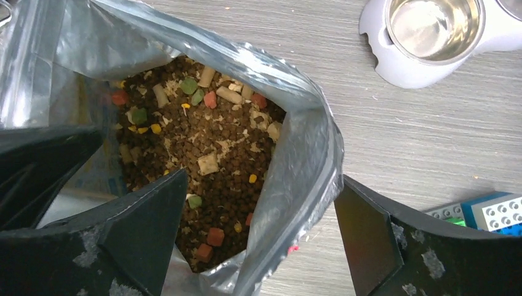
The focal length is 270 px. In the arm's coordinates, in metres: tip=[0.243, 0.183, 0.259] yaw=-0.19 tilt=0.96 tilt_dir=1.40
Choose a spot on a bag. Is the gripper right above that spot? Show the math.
Bag: at (84, 42)
Where the gripper would land: (263, 175)
Gap right in the image ≈ -0.108 m
Gap up in the image ≈ 0.083 m
Image right, in the arm's axes = (cos(yaw), sin(yaw)) = (cos(-0.19), sin(-0.19)) = (0.982, -0.189)
Image up, in the arm's axes = (-sin(yaw), cos(yaw)) = (0.189, 0.982)
Move = gap right × image right + gap up × image up = -0.108 × (0.982, -0.189) + 0.083 × (0.189, 0.982) = (-0.090, 0.102) m
New position = tip + move = (0.243, 0.183) + (-0.090, 0.102) = (0.153, 0.285) m
Length of the move = √((-0.090)² + 0.102²) = 0.136 m
Lined up (within 0.02 m)? 0.136 ≥ 0.02, so no
